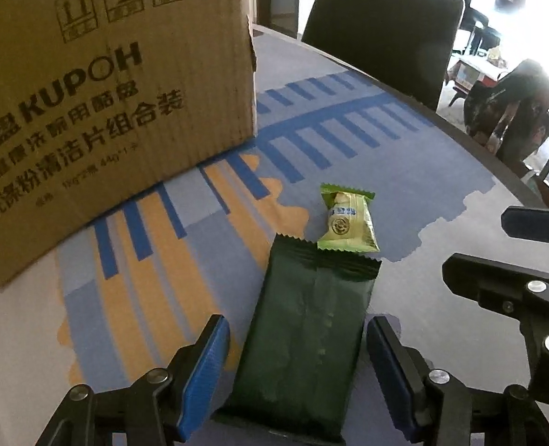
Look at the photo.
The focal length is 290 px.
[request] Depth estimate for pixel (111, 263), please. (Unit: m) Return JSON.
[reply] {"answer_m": 0.145}
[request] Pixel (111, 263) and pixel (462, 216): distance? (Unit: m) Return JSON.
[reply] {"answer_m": 0.217}
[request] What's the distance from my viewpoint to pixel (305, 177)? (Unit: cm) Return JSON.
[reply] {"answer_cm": 17.6}
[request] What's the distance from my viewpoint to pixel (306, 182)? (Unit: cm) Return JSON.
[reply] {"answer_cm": 17.4}
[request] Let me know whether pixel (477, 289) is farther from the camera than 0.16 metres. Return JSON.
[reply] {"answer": false}
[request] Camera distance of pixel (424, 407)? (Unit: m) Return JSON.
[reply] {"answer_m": 0.058}
